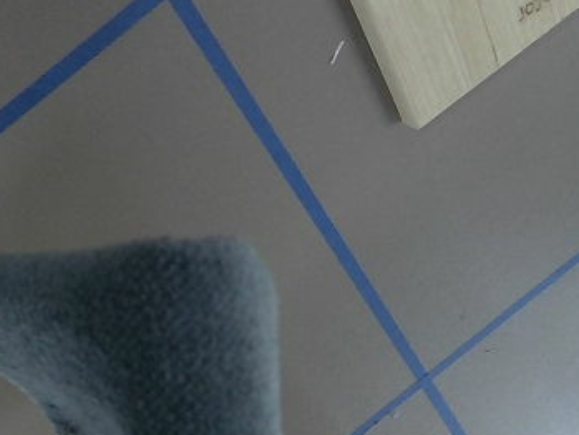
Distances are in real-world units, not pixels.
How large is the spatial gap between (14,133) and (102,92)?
0.05m

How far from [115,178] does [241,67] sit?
0.09m

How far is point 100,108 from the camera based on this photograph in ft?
1.32

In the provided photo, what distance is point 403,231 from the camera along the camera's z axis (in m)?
0.55

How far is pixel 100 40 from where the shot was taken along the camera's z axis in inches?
15.21

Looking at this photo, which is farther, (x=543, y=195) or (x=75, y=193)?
(x=543, y=195)

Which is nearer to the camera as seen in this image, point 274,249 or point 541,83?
point 274,249

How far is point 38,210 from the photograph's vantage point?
41.0cm

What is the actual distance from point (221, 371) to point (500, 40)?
41.7cm

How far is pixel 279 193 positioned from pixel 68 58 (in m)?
0.16

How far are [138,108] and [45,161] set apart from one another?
57mm

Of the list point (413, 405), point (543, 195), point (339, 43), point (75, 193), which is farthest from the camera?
point (413, 405)

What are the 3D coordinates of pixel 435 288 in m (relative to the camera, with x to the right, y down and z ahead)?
(0.108, 0.053, 0.592)

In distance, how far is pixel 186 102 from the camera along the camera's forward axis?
0.42 m

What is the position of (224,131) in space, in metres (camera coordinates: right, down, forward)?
(-0.037, -0.049, 0.444)

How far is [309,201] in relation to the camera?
0.50 meters

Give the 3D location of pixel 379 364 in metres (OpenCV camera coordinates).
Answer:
(0.069, 0.113, 0.602)

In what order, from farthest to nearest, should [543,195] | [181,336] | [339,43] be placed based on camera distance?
[543,195]
[339,43]
[181,336]

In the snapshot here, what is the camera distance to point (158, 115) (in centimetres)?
41.9

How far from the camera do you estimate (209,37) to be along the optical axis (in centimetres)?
41.4

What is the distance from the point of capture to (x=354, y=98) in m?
0.48

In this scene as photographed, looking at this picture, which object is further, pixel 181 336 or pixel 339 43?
pixel 339 43

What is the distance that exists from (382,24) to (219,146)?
113mm
